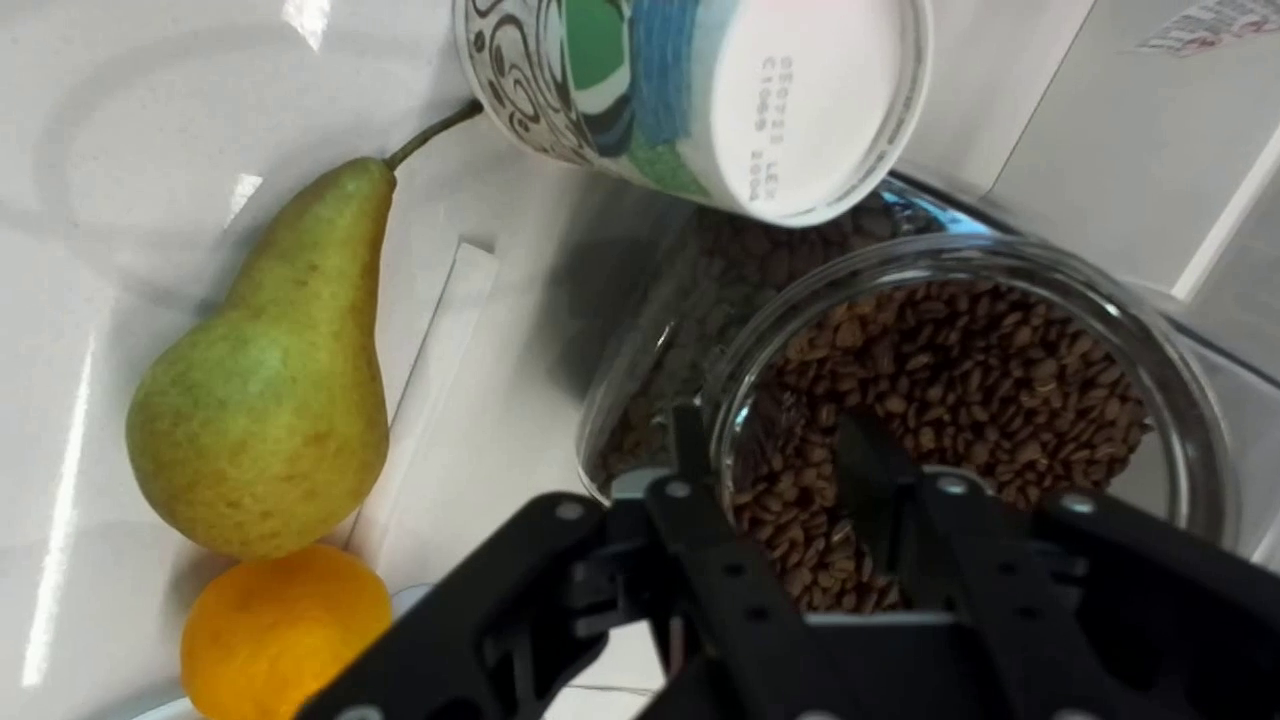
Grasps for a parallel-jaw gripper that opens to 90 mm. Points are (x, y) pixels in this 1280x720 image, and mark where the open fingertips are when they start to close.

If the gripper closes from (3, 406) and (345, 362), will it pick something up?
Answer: No

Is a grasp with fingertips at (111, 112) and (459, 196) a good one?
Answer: No

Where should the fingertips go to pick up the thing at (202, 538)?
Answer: [[111, 332], [413, 441]]

